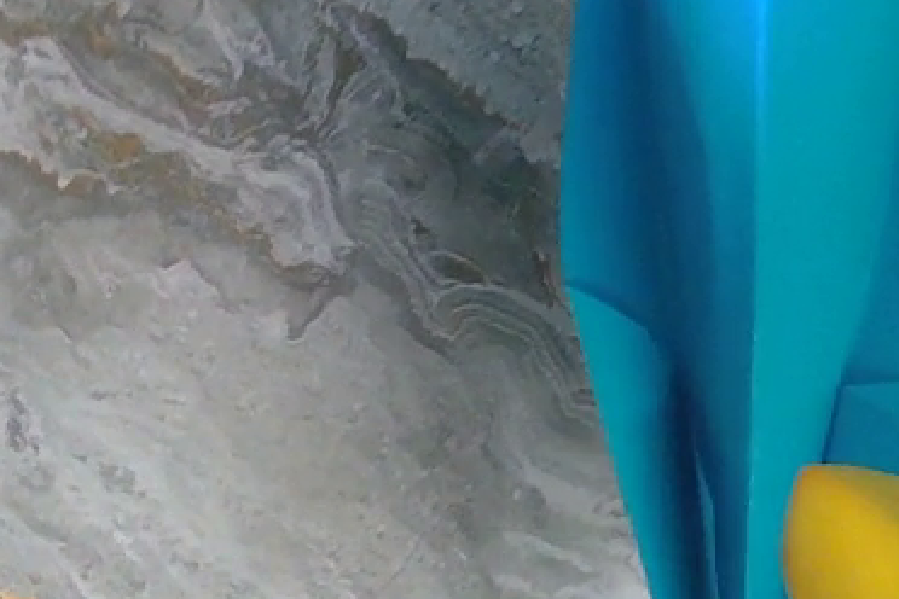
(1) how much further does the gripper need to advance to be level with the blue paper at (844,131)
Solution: Close to 65 mm.
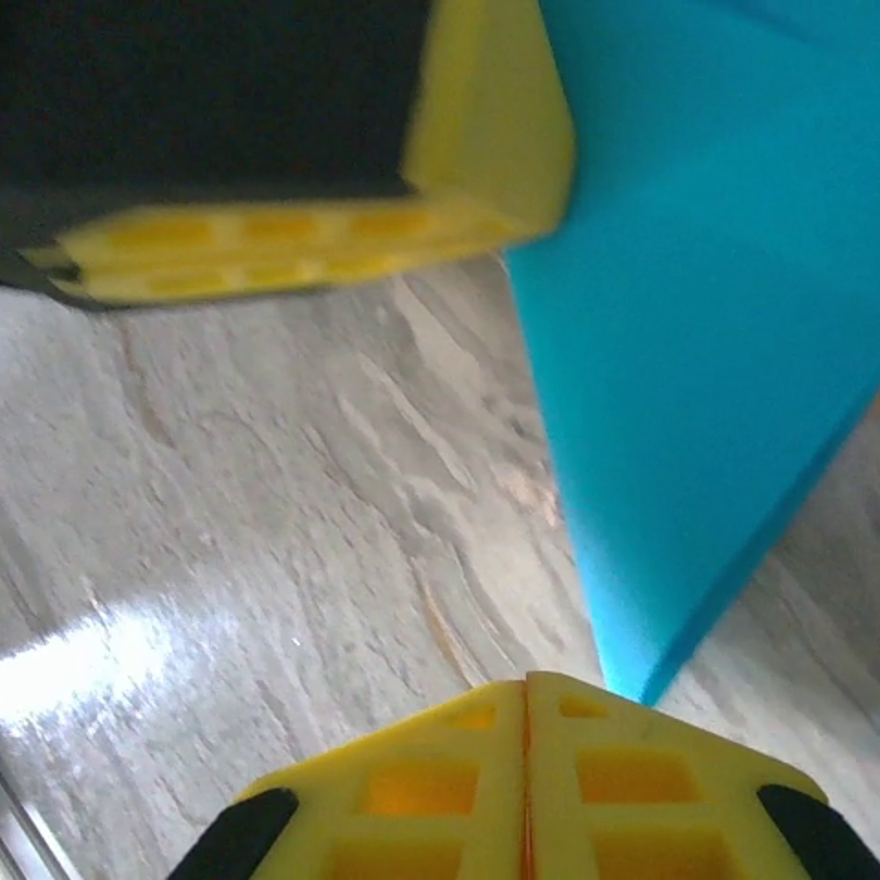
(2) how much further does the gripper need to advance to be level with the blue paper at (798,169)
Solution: Close to 25 mm.
